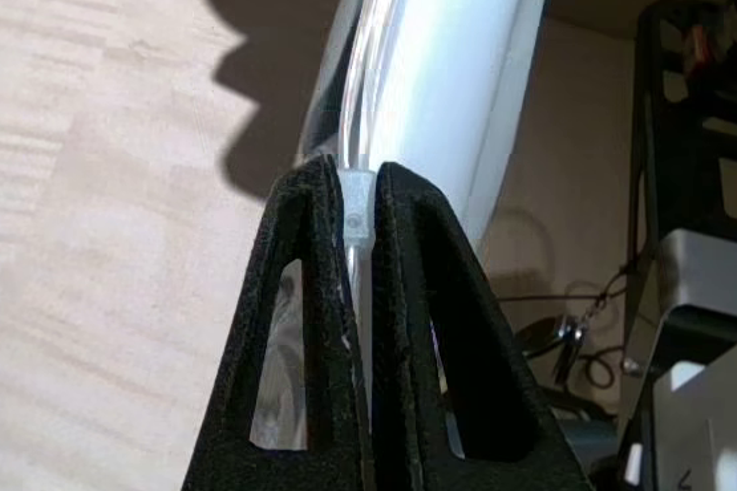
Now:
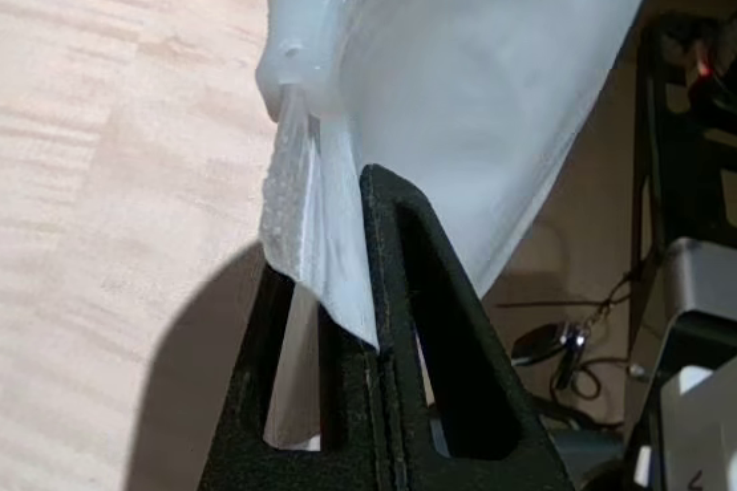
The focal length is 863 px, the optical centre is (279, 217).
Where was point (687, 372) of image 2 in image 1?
[679, 367]
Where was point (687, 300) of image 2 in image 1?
[680, 294]
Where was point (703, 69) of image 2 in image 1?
[701, 56]
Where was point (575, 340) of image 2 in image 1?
[573, 334]
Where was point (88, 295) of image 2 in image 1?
[45, 306]
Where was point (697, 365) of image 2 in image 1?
[689, 361]
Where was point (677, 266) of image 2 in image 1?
[671, 258]
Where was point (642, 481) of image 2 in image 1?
[632, 479]
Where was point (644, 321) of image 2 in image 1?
[640, 315]
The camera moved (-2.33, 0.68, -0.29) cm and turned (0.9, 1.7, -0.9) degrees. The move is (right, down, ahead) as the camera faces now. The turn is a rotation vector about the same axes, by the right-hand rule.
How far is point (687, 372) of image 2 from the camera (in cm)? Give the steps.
Same point in image 1: (679, 367)
Lens distortion: small
Corrected for the turn = (679, 367) rotated by (-0.9, -1.7, 0.9) degrees = (647, 385)
Parallax in x = 647 - 687 = -40 px
Pixels from centre = 647 - 279 = 368 px
Depth = (focal length * move right - pixels from centre * move ahead) / parallax = (863 * (-2.33) - 368 * (-0.29)) / (-40) = (-2010.79 - (-106.72)) / (-40) = -1904.07 / (-40) = 47.6 cm
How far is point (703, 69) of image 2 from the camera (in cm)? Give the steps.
Same point in image 1: (701, 56)
Lens distortion: small
Corrected for the turn = (701, 56) rotated by (-0.9, -1.7, 0.9) degrees = (671, 78)
Parallax in x = 671 - 703 = -32 px
Pixels from centre = 671 - 279 = 392 px
Depth = (focal length * move right - pixels from centre * move ahead) / parallax = (863 * (-2.33) - 392 * (-0.29)) / (-32) = (-2010.79 - (-113.68)) / (-32) = -1897.11 / (-32) = 59.3 cm
